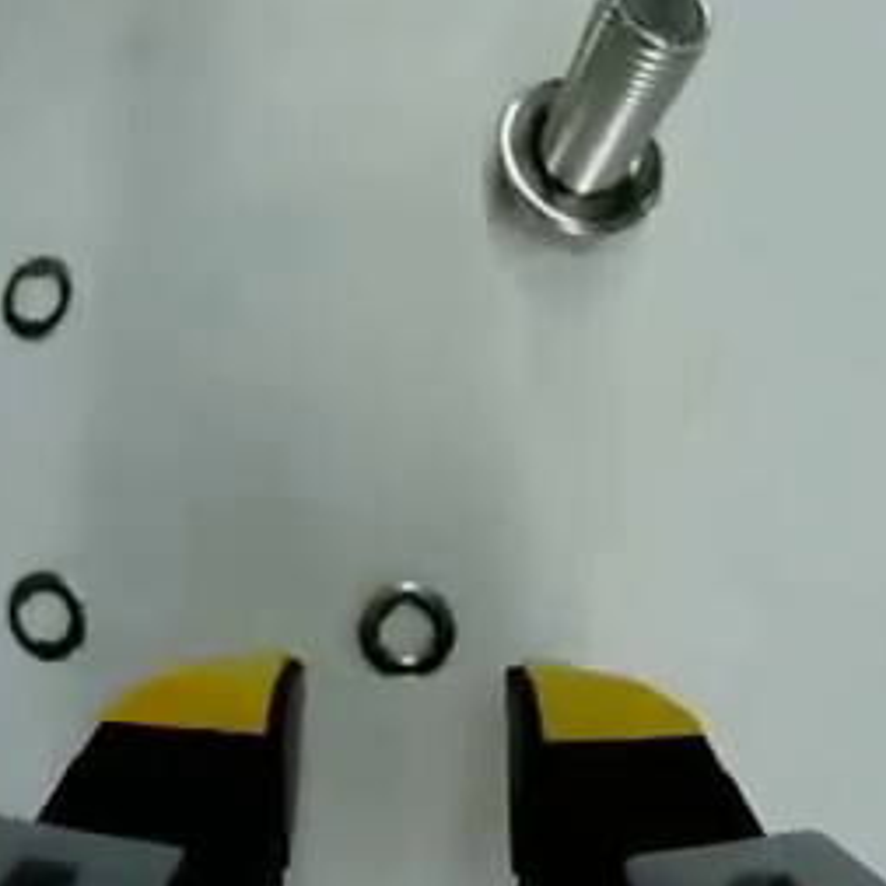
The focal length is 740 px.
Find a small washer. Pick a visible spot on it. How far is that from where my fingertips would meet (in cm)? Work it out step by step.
Where the fingertips would meet: pixel (395, 684), depth ≈ 12.5 cm
Small washer: pixel (407, 632), depth ≈ 13.9 cm
Forward = object depth − fingertip depth = 13.9 − 12.5 = 1.4 cm
Right of the fingertips ≈ 0.3 cm
Down from the fingertips ≈ -0.5 cm
Distance = √(forward² + right² + down²) = √(1.4² + 0.3² + (-0.5)²) = 1.5 cm
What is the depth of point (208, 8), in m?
0.176
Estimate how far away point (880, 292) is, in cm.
15.7
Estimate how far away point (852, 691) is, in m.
0.133
